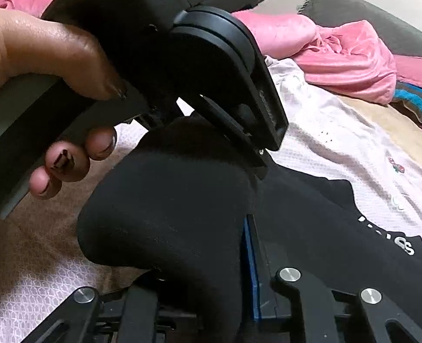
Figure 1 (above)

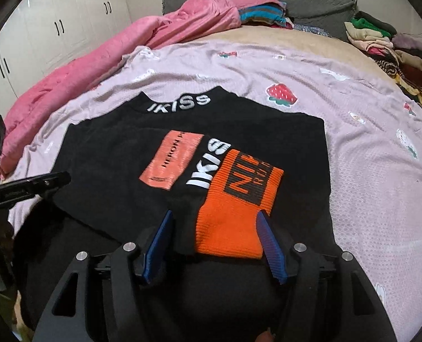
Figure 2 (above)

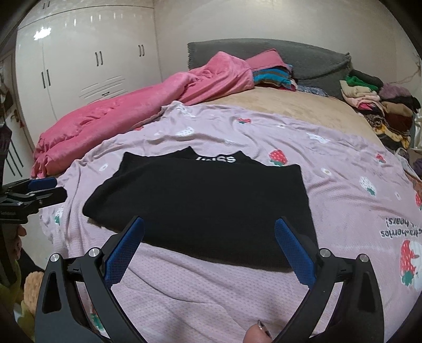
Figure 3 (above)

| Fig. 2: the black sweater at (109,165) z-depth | 17.0 centimetres |
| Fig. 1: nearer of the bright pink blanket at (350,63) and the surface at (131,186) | The surface at (131,186) |
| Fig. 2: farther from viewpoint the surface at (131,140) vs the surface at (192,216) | The surface at (131,140) |
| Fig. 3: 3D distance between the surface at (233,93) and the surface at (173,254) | 117.9 centimetres |
